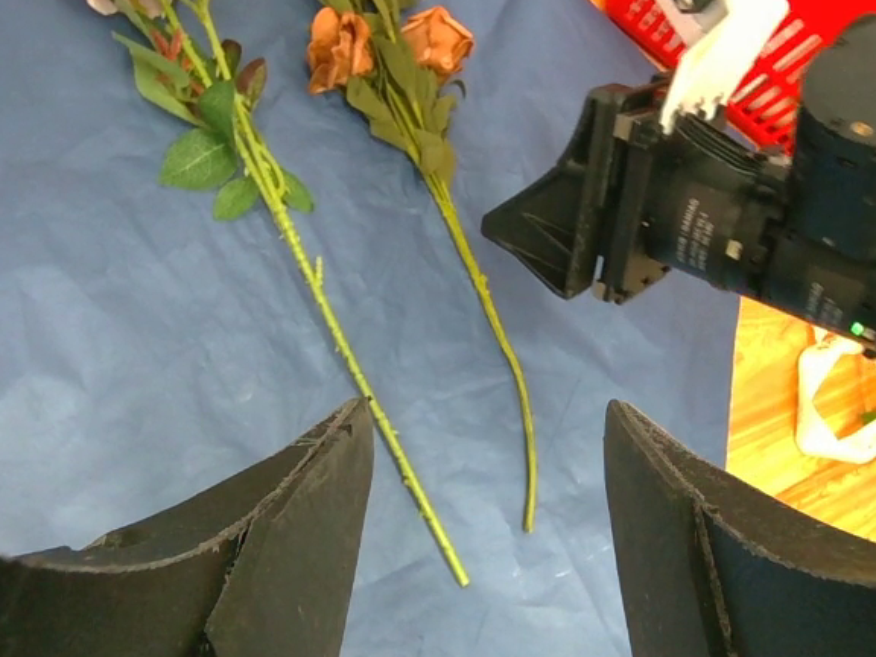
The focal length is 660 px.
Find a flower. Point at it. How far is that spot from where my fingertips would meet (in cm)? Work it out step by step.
Where the fingertips would meet: at (486, 410), depth ≈ 14.9 cm
Flower: at (339, 52), depth ≈ 36.9 cm
Forward = object depth - fingertip depth = 36.9 - 14.9 = 22.0 cm
Right of the fingertips ≈ -8.5 cm
Down from the fingertips ≈ -17.6 cm
Straight-line distance = sqrt(forward^2 + right^2 + down^2) = sqrt(22.0^2 + (-8.5)^2 + (-17.6)^2) = 29.4 cm
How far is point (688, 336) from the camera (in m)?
0.477
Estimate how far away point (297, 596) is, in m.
0.091
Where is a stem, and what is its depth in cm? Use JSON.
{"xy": [438, 186], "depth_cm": 40.4}
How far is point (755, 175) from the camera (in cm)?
26.7
